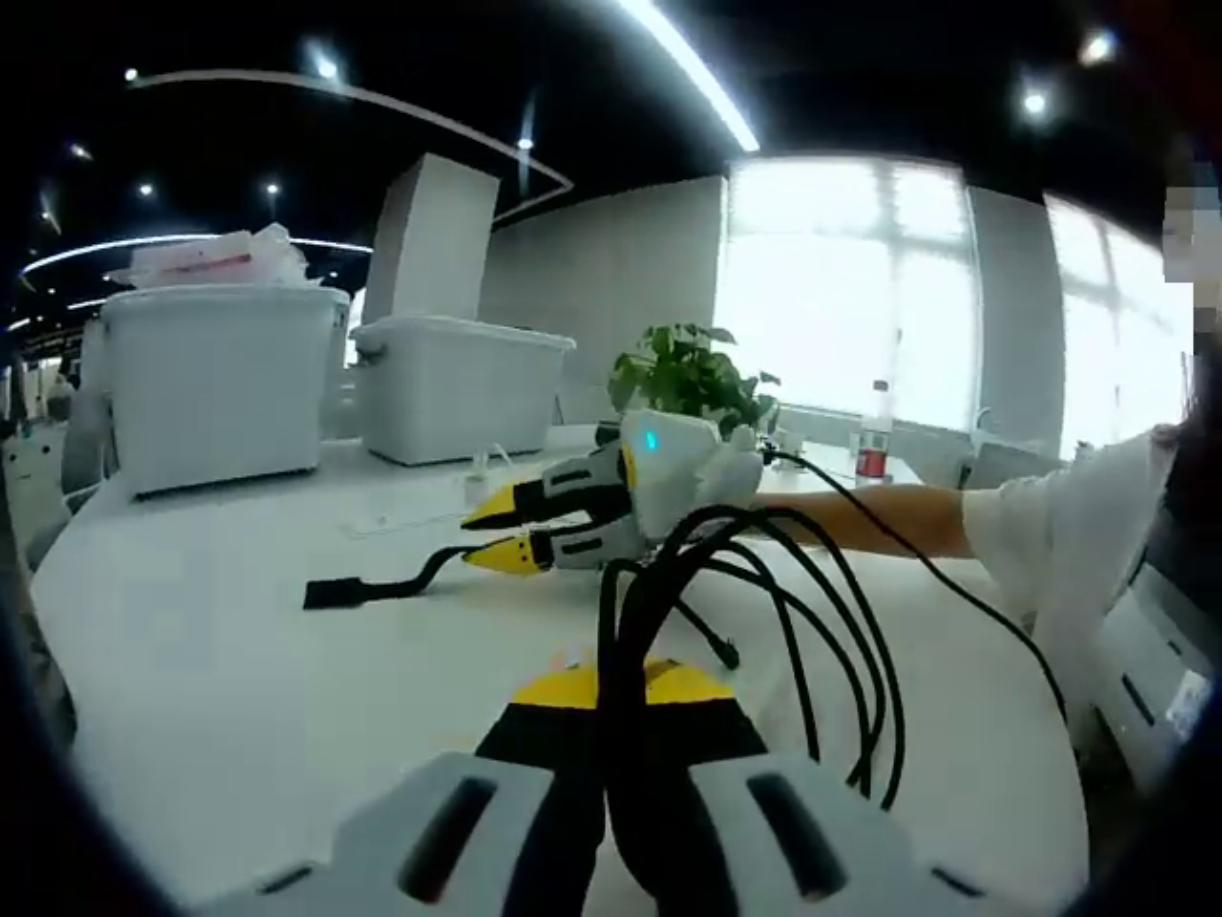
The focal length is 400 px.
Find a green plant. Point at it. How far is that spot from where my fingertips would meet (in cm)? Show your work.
Where the fingertips would meet: pixel (616, 619), depth ≈ 12.4 cm
Green plant: pixel (676, 371), depth ≈ 89.0 cm
Forward = object depth − fingertip depth = 89.0 − 12.4 = 76.6 cm
Right of the fingertips ≈ 12.2 cm
Down from the fingertips ≈ -26.1 cm
Total distance = √(forward² + right² + down²) = √(76.6² + 12.2² + (-26.1)²) = 81.8 cm
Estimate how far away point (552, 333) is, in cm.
338.6
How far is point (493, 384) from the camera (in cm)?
69.0
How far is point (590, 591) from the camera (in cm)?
29.6
